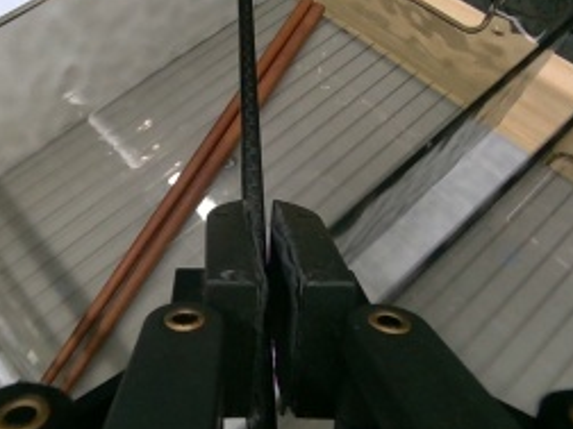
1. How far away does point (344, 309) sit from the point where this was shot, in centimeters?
7.5 centimeters
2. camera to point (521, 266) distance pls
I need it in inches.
9.1 inches
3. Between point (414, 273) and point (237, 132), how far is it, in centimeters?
10.6 centimeters
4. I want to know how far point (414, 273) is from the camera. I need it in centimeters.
22.6 centimeters
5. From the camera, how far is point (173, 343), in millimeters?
63 millimeters
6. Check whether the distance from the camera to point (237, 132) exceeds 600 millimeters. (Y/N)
N
